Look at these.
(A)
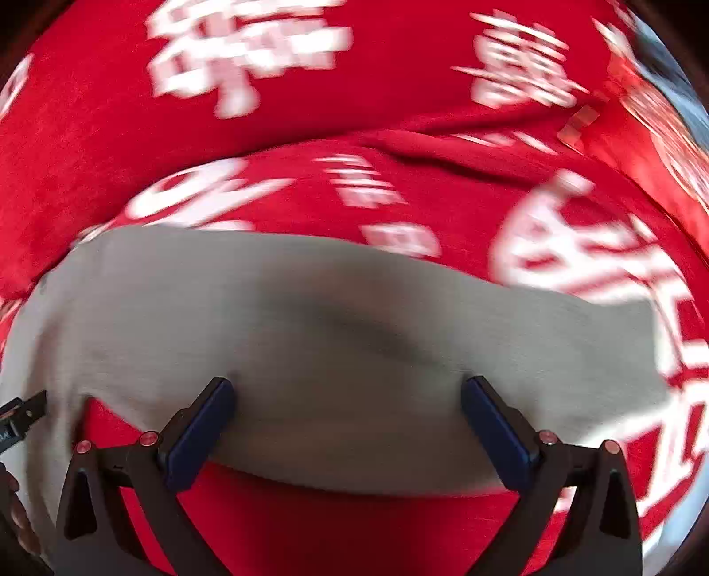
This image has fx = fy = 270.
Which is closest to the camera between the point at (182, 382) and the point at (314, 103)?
Should be the point at (182, 382).
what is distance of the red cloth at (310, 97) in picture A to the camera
20.6 centimetres from the camera.
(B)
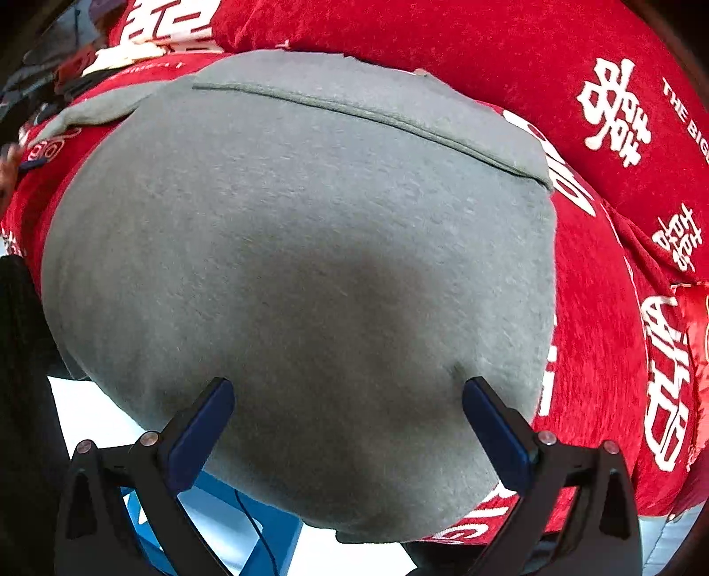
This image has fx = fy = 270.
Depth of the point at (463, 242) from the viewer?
The camera is 14.8 centimetres from the point at (463, 242).
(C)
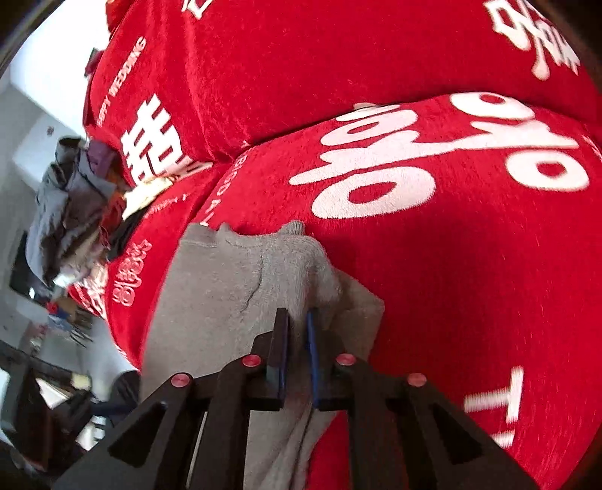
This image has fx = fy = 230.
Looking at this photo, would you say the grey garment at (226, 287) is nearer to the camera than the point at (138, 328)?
yes
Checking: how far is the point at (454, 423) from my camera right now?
Somewhere near 4.4 centimetres.
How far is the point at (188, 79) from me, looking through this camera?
Depth: 34.8 centimetres.
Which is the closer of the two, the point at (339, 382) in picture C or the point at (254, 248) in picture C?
Pretty sure it's the point at (339, 382) in picture C.
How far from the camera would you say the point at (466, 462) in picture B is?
The depth is 10.4 centimetres.
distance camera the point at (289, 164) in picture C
Depth: 31.3 centimetres.
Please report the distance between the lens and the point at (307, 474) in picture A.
Somewhere near 10.1 centimetres.
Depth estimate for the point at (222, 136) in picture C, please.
I'd say 42.4 centimetres.
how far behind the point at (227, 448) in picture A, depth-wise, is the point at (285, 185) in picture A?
Approximately 11.8 centimetres.
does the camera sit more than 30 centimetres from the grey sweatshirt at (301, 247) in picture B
no
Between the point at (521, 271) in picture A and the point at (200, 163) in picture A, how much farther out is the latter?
Around 7.4 centimetres, I think.
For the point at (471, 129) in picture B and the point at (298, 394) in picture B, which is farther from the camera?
The point at (471, 129) in picture B.
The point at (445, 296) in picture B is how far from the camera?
Roughly 13.4 centimetres from the viewpoint.
